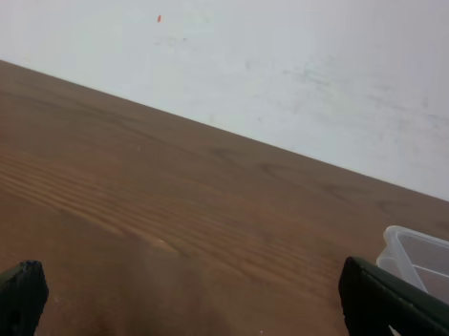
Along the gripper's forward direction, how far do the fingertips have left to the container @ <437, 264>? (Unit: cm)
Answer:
Around 14.4 centimeters
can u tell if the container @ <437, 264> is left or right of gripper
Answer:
Right
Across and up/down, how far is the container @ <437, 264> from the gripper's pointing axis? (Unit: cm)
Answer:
Right: 23.3 centimeters / down: 13.6 centimeters
